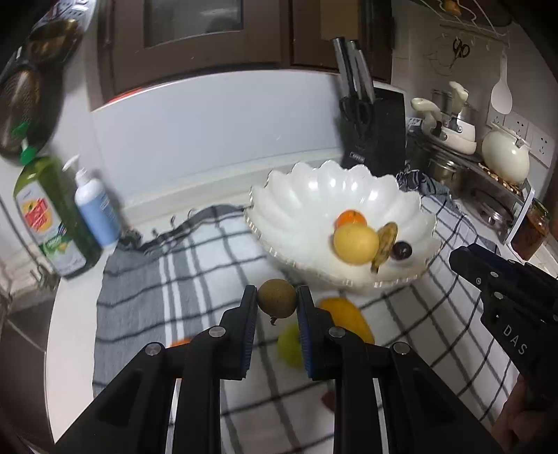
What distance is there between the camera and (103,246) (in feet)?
1.014

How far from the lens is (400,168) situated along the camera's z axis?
17.79 inches

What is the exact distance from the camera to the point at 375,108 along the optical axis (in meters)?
0.315

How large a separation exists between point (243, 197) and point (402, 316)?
0.358 meters

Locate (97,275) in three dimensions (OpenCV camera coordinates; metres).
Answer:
(-0.316, 0.067, 0.277)

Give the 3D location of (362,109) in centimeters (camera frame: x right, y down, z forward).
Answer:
(16.3, -24.3, 33.1)

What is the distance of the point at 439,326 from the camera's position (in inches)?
7.98

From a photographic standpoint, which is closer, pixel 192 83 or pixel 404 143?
pixel 192 83

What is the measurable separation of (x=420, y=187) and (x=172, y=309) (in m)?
0.576

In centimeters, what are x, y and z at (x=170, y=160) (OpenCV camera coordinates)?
(-20.0, -14.4, 34.9)

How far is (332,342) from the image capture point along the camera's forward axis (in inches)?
2.82

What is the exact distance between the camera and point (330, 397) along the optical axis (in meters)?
0.153

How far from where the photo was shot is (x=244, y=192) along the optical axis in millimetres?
444

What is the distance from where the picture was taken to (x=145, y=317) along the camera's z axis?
0.745 feet

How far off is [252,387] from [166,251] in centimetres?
24.0

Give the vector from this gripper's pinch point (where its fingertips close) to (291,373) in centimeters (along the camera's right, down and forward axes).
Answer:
(1.5, 10.3, 5.5)

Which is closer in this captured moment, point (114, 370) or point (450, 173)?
point (114, 370)

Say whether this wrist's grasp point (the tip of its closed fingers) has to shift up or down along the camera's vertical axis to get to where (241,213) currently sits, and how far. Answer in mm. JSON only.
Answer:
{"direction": "up", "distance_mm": 76}

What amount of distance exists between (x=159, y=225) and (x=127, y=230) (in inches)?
2.59

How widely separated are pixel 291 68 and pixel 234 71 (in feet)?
0.516

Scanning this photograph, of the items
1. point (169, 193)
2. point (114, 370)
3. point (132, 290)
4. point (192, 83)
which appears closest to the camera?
point (114, 370)

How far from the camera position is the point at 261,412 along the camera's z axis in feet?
0.504

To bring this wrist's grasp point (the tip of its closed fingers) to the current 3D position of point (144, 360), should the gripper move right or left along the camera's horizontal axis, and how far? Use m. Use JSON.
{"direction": "left", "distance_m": 0.047}

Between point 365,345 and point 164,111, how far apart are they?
407 mm

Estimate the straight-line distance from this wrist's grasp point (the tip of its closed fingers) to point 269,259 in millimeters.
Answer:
173

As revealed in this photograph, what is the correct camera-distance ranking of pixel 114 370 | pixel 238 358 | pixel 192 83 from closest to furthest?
pixel 238 358 → pixel 114 370 → pixel 192 83

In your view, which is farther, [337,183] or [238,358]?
[337,183]
